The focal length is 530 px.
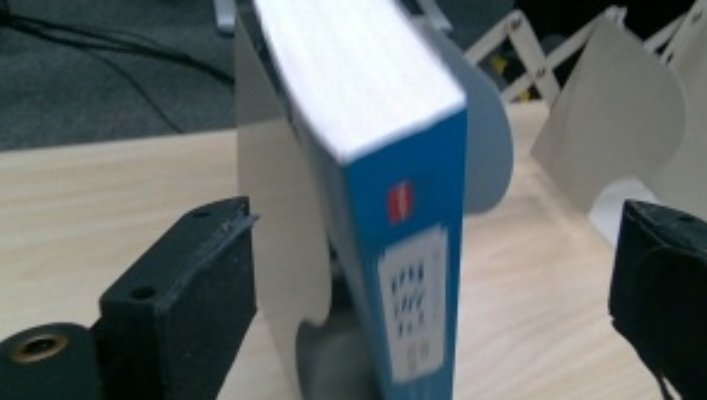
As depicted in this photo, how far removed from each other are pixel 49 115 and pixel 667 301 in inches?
58.57

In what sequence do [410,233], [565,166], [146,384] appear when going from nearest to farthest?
[146,384], [410,233], [565,166]

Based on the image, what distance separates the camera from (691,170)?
0.419m

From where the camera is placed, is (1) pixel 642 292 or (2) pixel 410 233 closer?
(1) pixel 642 292

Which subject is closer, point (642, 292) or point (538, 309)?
point (642, 292)

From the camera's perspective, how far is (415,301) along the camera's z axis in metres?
0.149

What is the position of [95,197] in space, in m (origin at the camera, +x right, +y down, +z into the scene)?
(-0.178, -0.002, 0.374)

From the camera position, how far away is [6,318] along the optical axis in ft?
1.007

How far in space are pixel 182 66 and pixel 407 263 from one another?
5.051ft

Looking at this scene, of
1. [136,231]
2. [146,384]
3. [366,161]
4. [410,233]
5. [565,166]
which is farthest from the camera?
[565,166]

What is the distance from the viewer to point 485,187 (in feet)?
0.943

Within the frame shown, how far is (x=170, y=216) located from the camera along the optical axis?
0.372m

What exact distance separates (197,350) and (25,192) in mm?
357

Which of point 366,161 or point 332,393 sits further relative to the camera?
point 332,393

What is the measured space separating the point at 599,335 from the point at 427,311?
0.841 feet

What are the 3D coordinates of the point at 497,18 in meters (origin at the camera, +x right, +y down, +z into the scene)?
(0.574, -0.721, 2.060)

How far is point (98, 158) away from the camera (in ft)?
1.308

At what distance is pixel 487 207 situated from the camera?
28.9 centimetres

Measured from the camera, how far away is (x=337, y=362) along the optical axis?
31.6cm

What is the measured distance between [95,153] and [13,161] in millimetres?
52

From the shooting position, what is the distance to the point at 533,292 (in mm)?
373

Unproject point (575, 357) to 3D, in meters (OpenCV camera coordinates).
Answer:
(0.148, 0.105, 0.340)
